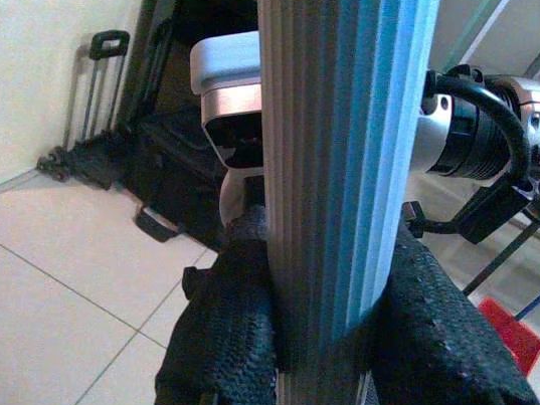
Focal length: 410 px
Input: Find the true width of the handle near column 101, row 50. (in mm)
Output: Approx. 67 mm
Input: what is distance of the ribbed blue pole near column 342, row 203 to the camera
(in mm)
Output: Approx. 57 mm
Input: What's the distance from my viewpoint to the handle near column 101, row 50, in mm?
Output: Approx. 1044 mm
